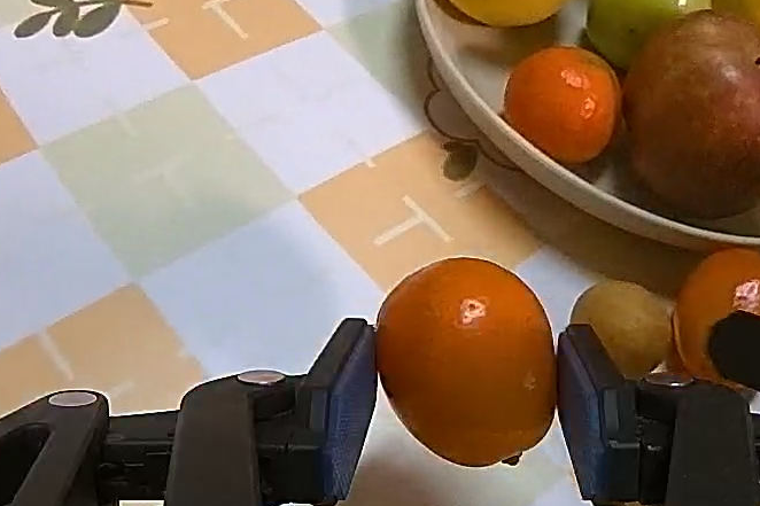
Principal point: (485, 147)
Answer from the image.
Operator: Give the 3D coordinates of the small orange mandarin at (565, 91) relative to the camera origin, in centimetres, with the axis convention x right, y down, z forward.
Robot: (3.2, -1.5, 26.5)
